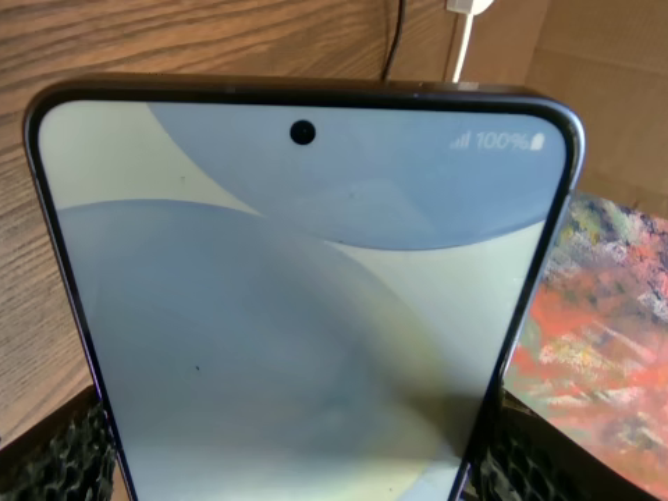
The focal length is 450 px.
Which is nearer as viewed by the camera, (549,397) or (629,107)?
(629,107)

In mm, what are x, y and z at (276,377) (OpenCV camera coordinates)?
(-11, 23, 82)

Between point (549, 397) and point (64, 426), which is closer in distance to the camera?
point (64, 426)

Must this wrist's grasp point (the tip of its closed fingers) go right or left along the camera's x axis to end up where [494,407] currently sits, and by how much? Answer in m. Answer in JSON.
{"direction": "right", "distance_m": 0.038}

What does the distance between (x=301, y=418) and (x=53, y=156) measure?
0.205 feet

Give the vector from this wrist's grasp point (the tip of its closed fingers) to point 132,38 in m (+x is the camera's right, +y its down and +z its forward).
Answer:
(-0.072, -0.118, 0.079)

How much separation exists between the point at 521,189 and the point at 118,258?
0.06m

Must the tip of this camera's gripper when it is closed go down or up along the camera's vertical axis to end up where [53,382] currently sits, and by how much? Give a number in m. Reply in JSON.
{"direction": "down", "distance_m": 0.030}

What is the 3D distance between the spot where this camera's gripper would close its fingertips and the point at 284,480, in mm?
17

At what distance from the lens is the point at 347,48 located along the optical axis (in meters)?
0.30

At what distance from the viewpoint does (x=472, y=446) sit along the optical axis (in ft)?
0.31

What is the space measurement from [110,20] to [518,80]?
719 mm

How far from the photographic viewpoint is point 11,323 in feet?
0.59

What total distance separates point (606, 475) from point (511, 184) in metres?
0.04

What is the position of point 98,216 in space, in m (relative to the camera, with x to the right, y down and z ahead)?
(-0.035, -0.005, 0.064)

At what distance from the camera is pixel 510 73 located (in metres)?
0.68

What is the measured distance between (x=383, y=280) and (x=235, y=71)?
192 millimetres

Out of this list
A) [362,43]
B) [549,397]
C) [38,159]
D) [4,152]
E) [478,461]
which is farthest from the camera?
[549,397]

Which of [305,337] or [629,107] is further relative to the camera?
[629,107]

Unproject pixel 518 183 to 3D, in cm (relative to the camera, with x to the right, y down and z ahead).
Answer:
(2.5, -0.9, 6.4)

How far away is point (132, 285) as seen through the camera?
0.231 ft

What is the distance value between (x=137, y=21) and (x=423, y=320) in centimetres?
16.8

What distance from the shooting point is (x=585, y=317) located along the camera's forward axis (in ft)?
3.23

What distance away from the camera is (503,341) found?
79mm

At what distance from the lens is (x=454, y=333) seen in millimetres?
78

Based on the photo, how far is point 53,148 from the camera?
0.192 feet

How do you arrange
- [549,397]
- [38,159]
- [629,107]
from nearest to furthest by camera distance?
[38,159], [629,107], [549,397]
